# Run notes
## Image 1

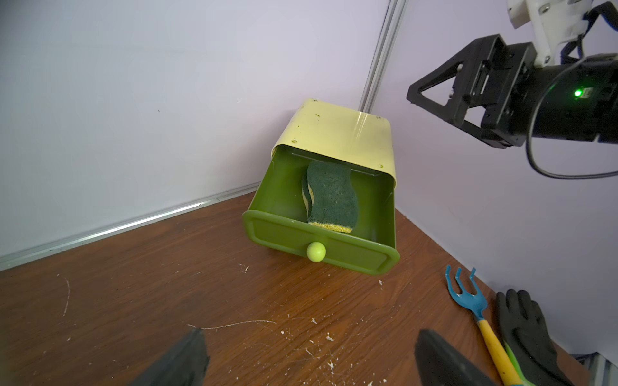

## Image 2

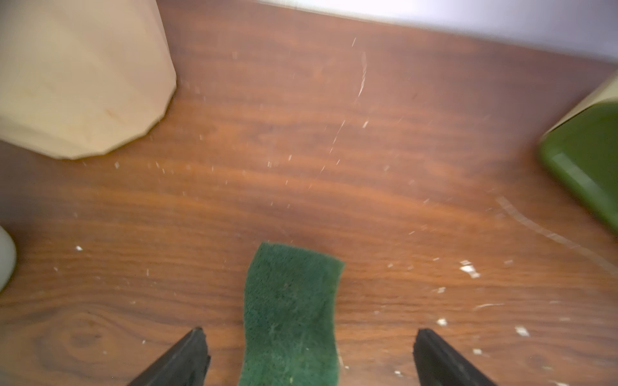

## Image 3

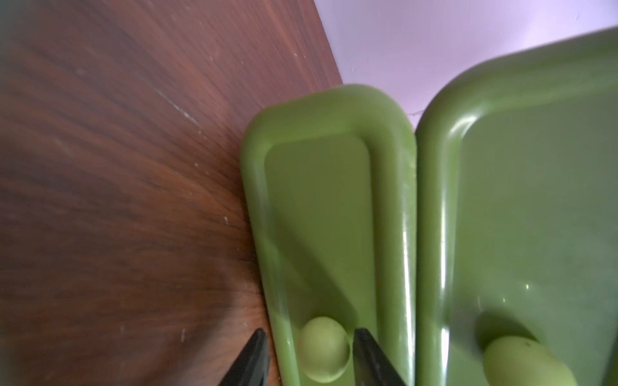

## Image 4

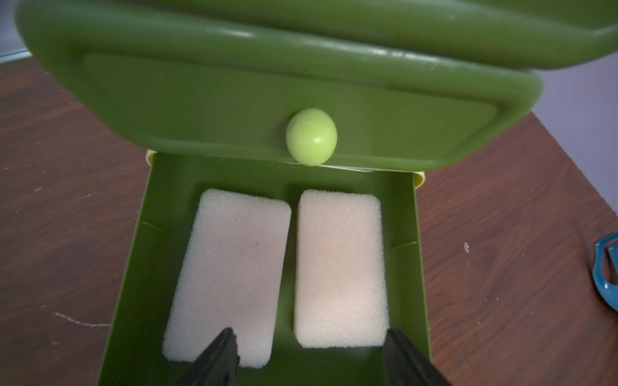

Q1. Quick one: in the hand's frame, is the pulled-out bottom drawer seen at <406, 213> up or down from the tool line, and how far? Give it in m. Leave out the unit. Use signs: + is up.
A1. 0.004

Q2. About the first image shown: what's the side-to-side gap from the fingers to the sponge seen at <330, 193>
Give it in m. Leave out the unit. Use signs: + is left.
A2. -0.033

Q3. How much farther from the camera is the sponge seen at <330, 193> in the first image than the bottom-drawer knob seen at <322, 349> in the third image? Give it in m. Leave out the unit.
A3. 0.235

